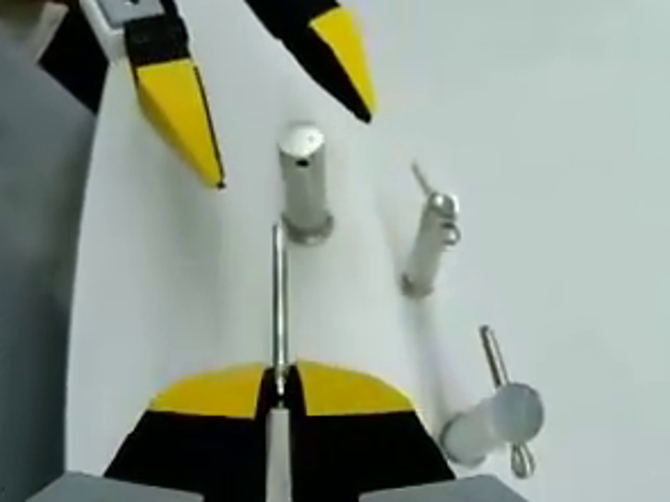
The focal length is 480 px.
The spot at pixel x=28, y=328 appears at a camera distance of 8in.
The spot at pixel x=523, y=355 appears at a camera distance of 8in.
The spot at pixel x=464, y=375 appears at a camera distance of 8in.
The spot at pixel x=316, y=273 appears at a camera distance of 9in.
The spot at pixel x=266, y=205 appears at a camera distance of 10in.
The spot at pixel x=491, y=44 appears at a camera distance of 12in.
